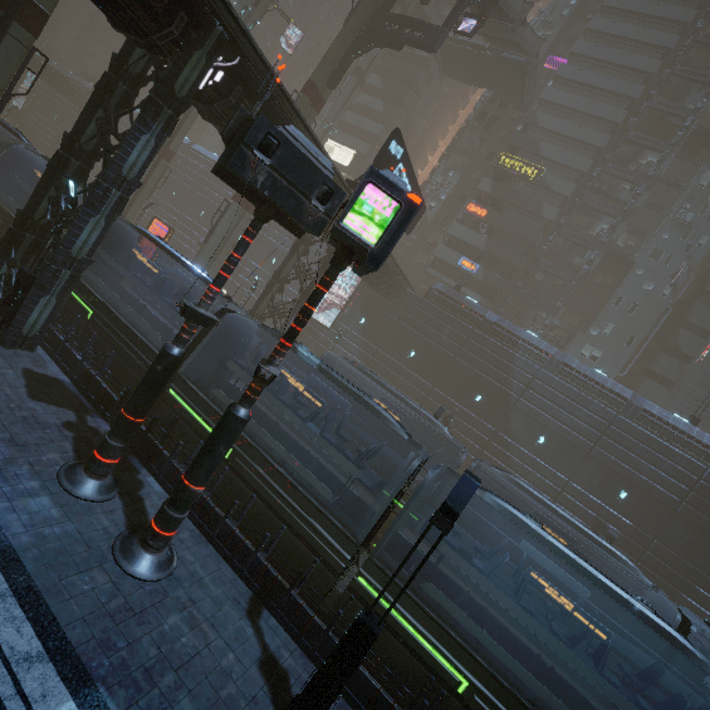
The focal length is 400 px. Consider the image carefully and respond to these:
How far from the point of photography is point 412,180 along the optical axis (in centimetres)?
2103

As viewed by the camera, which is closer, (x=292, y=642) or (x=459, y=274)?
(x=292, y=642)

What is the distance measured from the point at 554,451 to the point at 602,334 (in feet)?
58.7

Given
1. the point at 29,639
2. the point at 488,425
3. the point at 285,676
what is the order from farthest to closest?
the point at 488,425
the point at 285,676
the point at 29,639

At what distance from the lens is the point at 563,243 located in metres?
44.8

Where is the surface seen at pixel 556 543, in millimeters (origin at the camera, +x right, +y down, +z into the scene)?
(4955, 4634, 10244)

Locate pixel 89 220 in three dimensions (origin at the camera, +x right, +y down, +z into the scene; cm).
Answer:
(-827, -420, 1218)

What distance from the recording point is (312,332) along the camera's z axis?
39039mm

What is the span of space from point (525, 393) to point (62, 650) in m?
31.5

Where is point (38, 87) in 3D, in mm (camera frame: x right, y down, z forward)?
(-49935, -42251, 60621)

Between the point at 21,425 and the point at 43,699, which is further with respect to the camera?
the point at 21,425

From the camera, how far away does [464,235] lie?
45.3 m

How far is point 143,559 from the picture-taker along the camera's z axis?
854cm

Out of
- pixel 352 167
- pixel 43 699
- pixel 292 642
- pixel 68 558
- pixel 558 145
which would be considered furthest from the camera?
pixel 352 167

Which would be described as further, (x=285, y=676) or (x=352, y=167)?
(x=352, y=167)

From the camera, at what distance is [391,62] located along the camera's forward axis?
5390 cm

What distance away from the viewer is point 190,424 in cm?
1298

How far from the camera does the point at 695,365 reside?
3962 centimetres

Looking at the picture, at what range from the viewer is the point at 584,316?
47053mm

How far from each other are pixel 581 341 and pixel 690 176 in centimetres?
2018

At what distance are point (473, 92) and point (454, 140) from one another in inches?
947

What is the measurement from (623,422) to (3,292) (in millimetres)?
35981

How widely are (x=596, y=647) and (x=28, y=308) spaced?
1836cm
